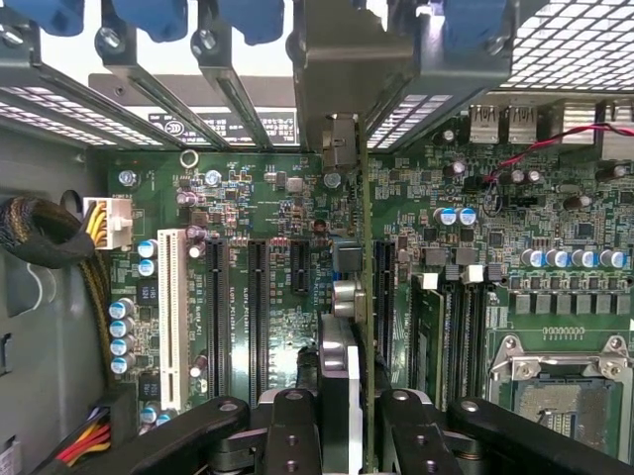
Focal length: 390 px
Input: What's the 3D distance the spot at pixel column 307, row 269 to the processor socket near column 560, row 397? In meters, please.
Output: 0.147 m
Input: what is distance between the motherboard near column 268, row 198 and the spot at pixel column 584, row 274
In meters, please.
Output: 0.165 m
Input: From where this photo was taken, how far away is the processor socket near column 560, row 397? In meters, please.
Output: 0.199 m
